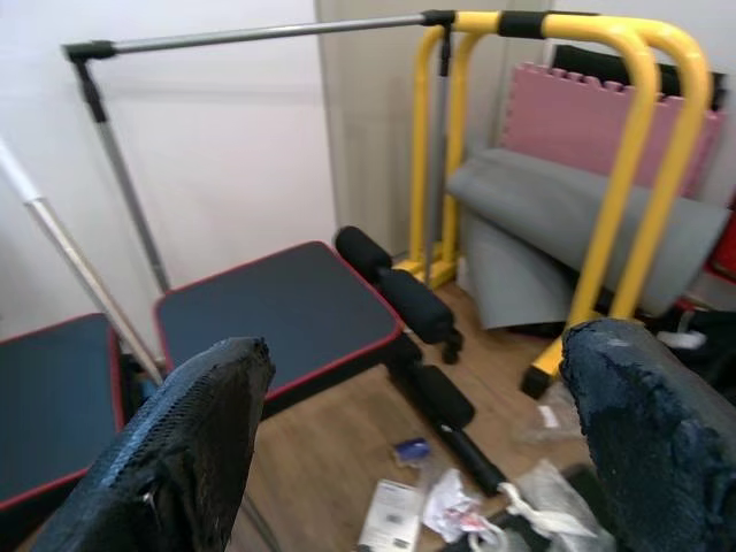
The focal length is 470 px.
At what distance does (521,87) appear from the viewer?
1327 millimetres

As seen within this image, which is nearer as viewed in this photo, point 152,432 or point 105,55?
point 152,432

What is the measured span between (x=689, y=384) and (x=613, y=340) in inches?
0.61

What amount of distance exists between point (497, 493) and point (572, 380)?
0.887 metres

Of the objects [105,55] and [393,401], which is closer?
[105,55]

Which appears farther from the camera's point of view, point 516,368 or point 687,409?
point 516,368

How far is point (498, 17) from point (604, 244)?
1.632 feet

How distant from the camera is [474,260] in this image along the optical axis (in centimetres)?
121.3

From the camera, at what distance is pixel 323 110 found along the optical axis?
3.506 ft

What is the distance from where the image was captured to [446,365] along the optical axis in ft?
3.761

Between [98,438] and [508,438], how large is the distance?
771mm

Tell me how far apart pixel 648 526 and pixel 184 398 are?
0.075m

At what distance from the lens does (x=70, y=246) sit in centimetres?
54.9

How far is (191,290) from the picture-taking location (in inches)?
28.31

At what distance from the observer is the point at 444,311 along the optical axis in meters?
0.627

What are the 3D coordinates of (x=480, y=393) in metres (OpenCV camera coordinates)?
(0.257, 0.281, 1.073)

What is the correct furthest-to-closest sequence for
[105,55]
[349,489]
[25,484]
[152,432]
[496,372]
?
[496,372] → [349,489] → [105,55] → [25,484] → [152,432]

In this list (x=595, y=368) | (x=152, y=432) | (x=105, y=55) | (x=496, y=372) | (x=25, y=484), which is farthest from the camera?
(x=496, y=372)

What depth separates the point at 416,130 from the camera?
3.957 ft

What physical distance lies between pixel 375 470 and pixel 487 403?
0.296m

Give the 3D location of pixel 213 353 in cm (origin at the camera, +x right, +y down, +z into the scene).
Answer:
(-2.8, 1.5, 8.6)

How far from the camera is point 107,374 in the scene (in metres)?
0.578

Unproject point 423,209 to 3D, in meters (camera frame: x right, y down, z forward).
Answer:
(0.157, -0.173, 1.325)
